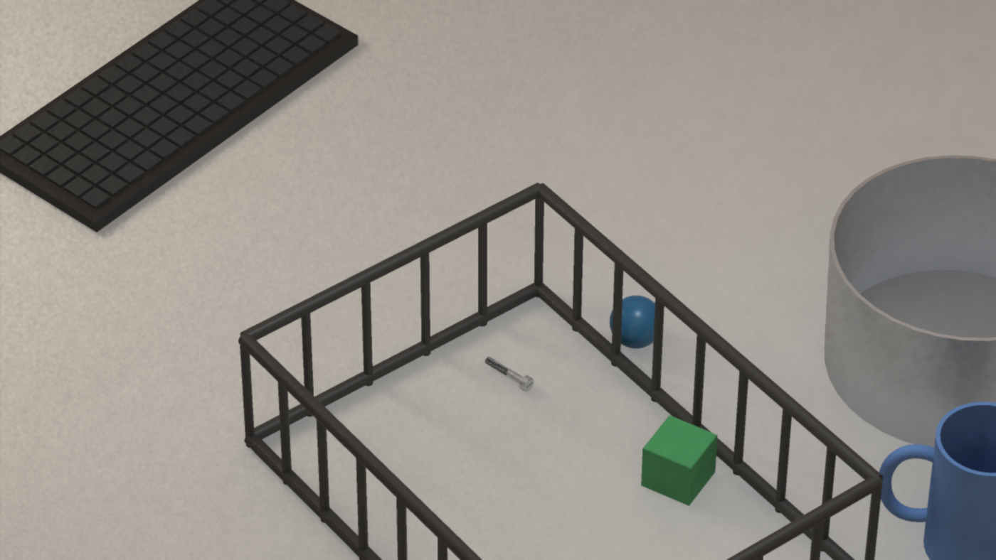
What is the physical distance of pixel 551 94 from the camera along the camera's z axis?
3.051 meters

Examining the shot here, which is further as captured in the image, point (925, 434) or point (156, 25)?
point (156, 25)

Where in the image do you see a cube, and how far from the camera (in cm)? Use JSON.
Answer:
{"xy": [679, 460], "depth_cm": 269.6}

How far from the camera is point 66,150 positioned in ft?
9.755

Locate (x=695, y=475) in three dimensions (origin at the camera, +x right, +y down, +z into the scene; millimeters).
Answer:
(141, 140, 2704)

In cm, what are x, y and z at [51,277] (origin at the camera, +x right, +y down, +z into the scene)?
(-34.1, -0.2, 289.1)

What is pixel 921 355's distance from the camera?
2700 mm

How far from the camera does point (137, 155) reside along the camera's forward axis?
297.2 centimetres

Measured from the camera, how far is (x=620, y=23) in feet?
10.228

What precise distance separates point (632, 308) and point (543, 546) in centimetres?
21.9

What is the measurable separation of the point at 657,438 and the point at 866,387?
6.49 inches

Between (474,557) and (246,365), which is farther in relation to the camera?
(246,365)

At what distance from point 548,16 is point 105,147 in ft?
1.295

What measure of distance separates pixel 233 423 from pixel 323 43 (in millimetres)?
421

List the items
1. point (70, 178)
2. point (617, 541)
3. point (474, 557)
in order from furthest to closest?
point (70, 178) → point (617, 541) → point (474, 557)

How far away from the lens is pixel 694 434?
2714 mm

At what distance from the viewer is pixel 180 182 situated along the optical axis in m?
2.972

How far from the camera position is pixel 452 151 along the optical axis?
3.000m

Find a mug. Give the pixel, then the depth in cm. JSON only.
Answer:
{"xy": [954, 485], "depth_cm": 261.1}
